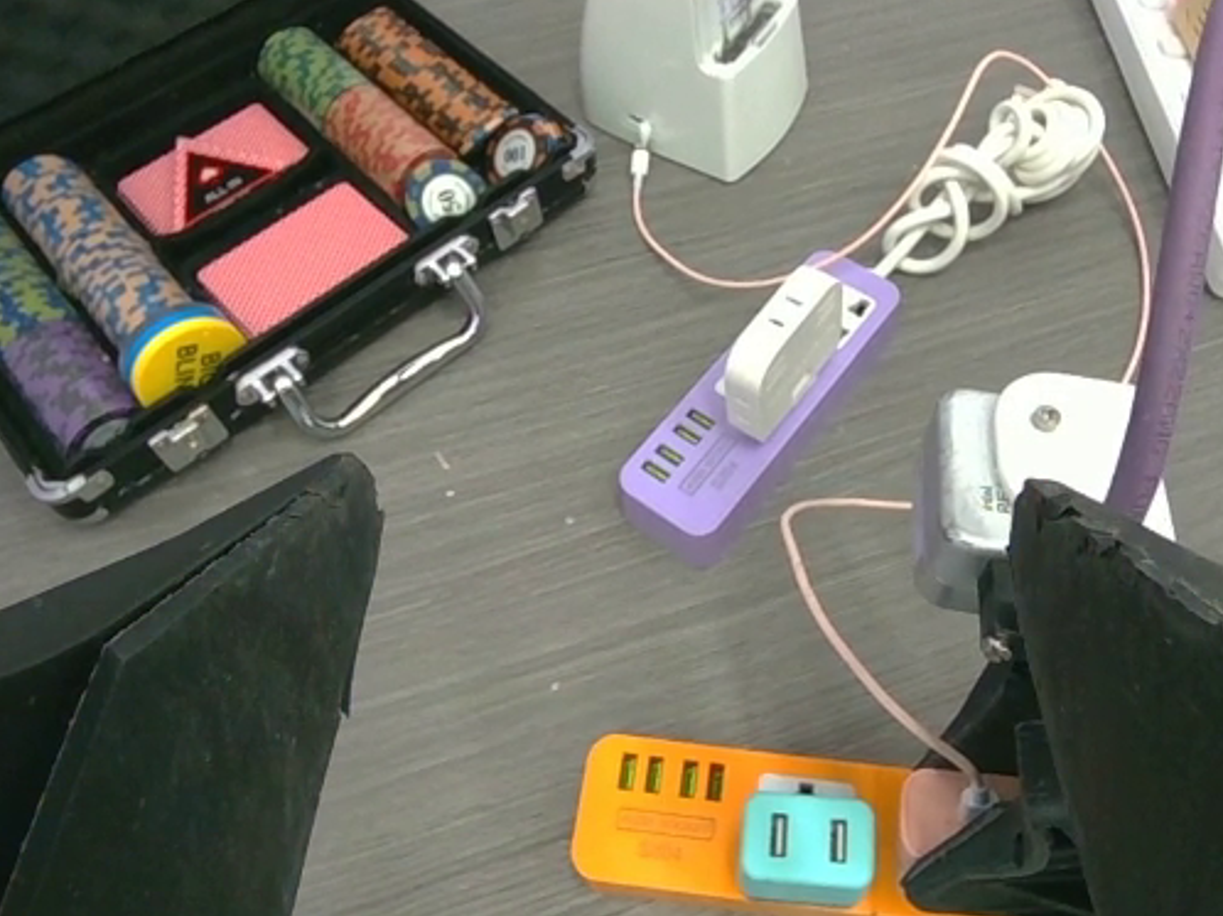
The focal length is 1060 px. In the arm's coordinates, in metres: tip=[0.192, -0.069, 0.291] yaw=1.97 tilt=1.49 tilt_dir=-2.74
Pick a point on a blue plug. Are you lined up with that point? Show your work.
Blue plug: at (804, 865)
Going straight down, the gripper lands at: (718, 856)
Offset right in the image ≈ 0.027 m
Offset up in the image ≈ -0.011 m
Image right, in the arm's axes = (cos(yaw), sin(yaw)) = (cos(1.97), sin(1.97)) = (-0.389, 0.921)
Image up, in the arm's axes = (-sin(yaw), cos(yaw)) = (-0.921, -0.389)
Move = offset right * image right + offset up * image up = 0.027 * (-0.389, 0.921) + (-0.011) * (-0.921, -0.389) = (0.000, 0.029) m
Target = tip + move = (0.192, -0.069) + (0.000, 0.029) = (0.192, -0.040) m
Distance to move = sqrt(0.000^2 + 0.029^2) = 0.029 m
Lined up (within 0.02 m)? 0.029 >= 0.02, so no
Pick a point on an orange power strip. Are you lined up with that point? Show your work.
Orange power strip: at (666, 789)
Going straight down, the gripper lands at: (718, 856)
Offset right in the image ≈ -0.018 m
Offset up in the image ≈ 0.022 m
Image right, in the arm's axes = (cos(yaw), sin(yaw)) = (cos(1.97), sin(1.97)) = (-0.389, 0.921)
Image up, in the arm's axes = (-sin(yaw), cos(yaw)) = (-0.921, -0.389)
Move = offset right * image right + offset up * image up = -0.018 * (-0.389, 0.921) + 0.022 * (-0.921, -0.389) = (-0.013, -0.025) m
Target = tip + move = (0.192, -0.069) + (-0.013, -0.025) = (0.179, -0.094) m
Distance to move = sqrt((-0.013)^2 + (-0.025)^2) = 0.028 m
Lined up (within 0.02 m)? 0.028 >= 0.02, so no
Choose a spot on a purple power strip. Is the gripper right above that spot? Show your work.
Purple power strip: at (703, 472)
Going straight down, the gripper lands at: (718, 856)
Offset right in the image ≈ -0.005 m
Offset up in the image ≈ 0.148 m
Image right, in the arm's axes = (cos(yaw), sin(yaw)) = (cos(1.97), sin(1.97)) = (-0.389, 0.921)
Image up, in the arm's axes = (-sin(yaw), cos(yaw)) = (-0.921, -0.389)
Move = offset right * image right + offset up * image up = -0.005 * (-0.389, 0.921) + 0.148 * (-0.921, -0.389) = (-0.134, -0.062) m
Target = tip + move = (0.192, -0.069) + (-0.134, -0.062) = (0.058, -0.131) m
Distance to move = sqrt((-0.134)^2 + (-0.062)^2) = 0.148 m
Lined up (within 0.02 m)? 0.148 >= 0.02, so no
